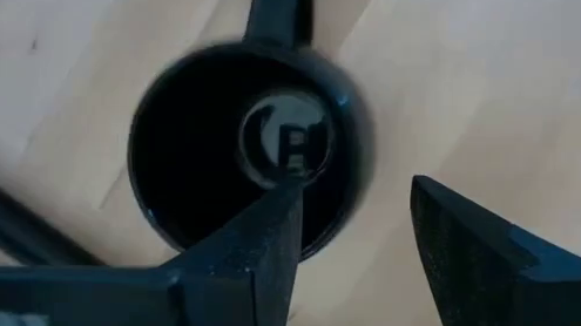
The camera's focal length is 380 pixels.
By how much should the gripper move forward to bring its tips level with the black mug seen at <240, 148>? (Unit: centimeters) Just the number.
10.6

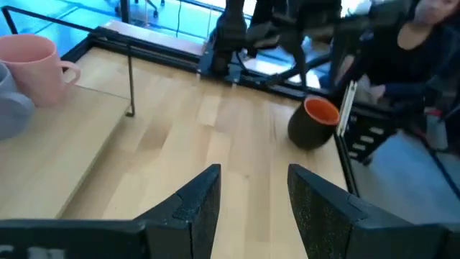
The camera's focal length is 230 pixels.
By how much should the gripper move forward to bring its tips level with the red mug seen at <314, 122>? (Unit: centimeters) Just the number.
38.9

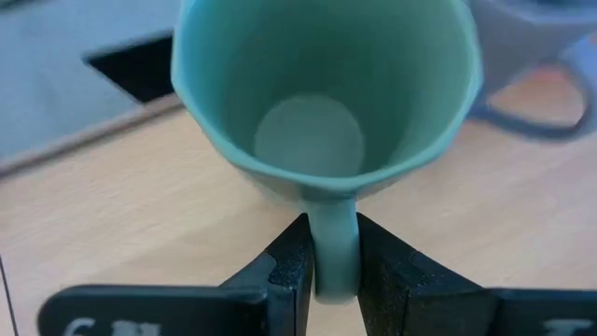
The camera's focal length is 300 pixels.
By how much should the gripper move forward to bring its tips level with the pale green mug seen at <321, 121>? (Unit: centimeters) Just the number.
3.4

